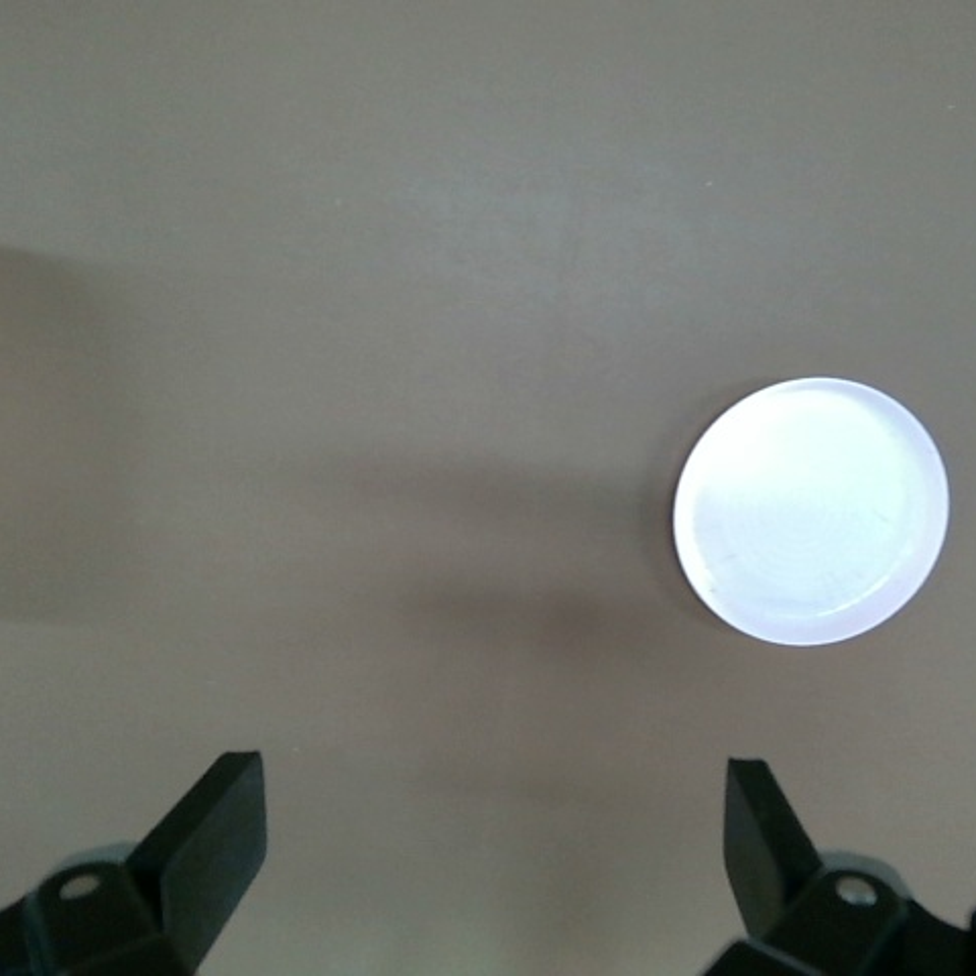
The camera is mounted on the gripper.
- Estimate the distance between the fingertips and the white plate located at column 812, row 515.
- About 429 millimetres.
